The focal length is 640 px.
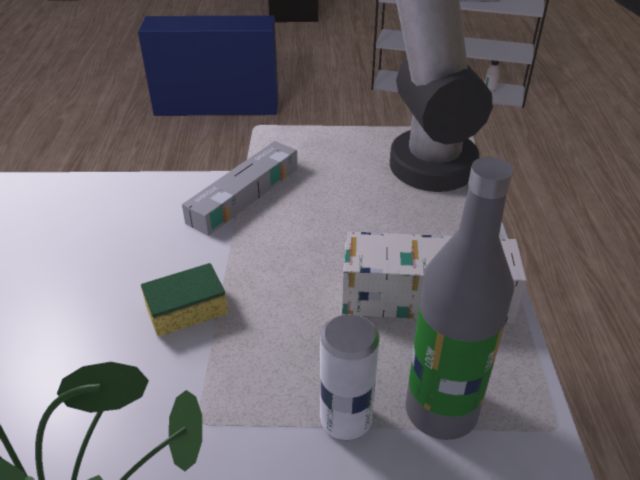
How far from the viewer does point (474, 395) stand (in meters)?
0.602

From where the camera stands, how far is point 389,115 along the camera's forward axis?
255.9cm

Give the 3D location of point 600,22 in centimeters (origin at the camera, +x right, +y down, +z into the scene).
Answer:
(141.9, -110.1, 326.1)

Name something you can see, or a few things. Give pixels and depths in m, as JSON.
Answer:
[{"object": "bottle", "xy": [462, 312], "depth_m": 0.525}, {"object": "box", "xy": [239, 188], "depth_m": 0.903}]

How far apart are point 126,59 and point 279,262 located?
7.918 ft

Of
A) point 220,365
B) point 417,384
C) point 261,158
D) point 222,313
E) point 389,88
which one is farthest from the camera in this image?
point 389,88

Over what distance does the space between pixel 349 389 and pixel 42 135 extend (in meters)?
2.217

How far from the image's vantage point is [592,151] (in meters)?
2.363

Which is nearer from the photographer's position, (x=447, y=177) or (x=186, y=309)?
(x=186, y=309)

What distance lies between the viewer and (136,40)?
3.097 m

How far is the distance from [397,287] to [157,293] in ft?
0.906

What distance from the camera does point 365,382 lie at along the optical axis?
585 millimetres

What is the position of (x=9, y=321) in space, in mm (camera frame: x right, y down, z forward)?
(-368, 97, 764)

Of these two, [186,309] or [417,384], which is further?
[186,309]

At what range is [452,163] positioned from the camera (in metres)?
0.952

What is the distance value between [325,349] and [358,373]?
37 mm

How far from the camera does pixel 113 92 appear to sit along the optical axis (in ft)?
8.869

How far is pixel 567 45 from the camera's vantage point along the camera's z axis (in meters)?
3.054
